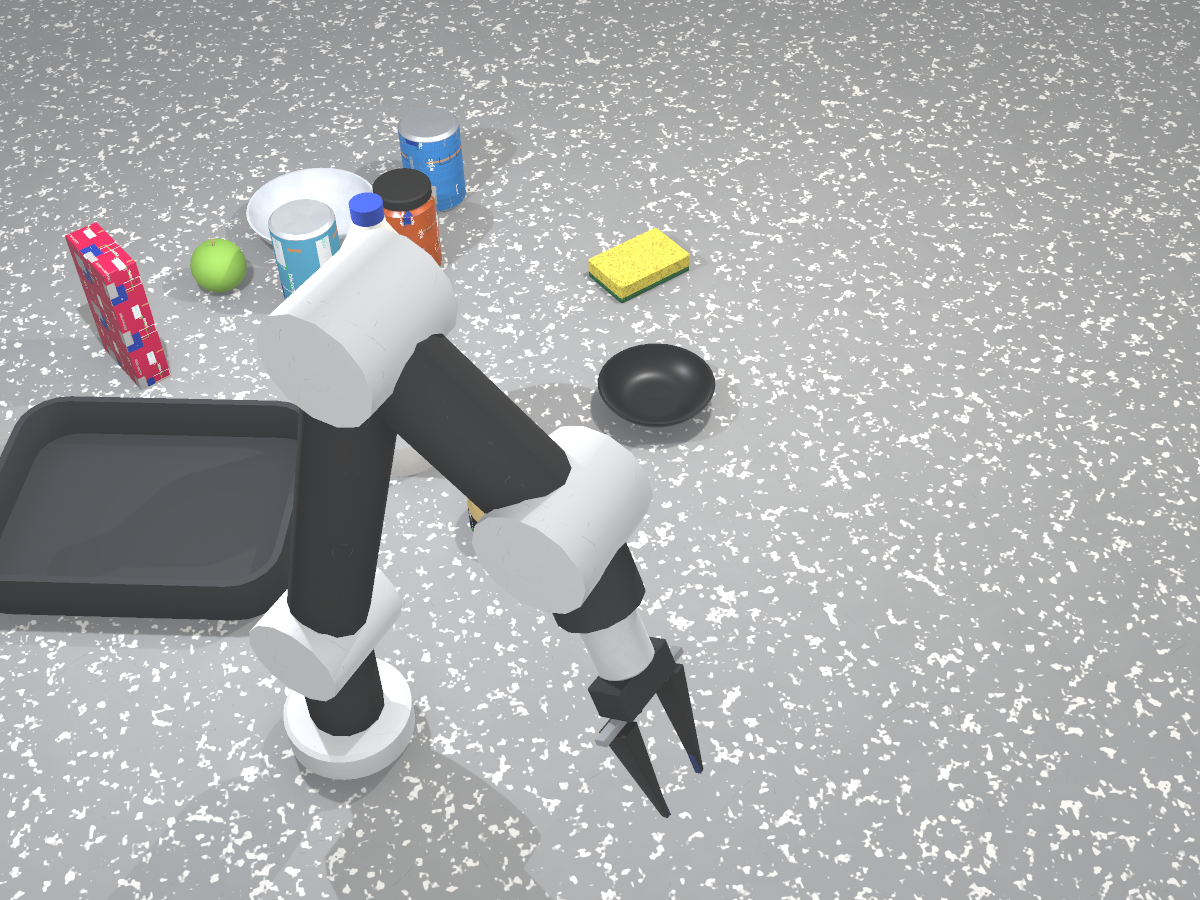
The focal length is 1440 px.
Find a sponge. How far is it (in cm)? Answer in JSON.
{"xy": [638, 265], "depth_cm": 166.6}
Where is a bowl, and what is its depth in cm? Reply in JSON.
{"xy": [656, 385], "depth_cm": 155.6}
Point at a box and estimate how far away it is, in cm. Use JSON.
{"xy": [118, 304], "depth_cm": 148.5}
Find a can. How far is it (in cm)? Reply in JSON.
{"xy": [302, 240], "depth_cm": 157.9}
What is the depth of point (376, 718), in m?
1.225
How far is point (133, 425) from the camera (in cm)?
150.7
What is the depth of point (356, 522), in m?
0.989
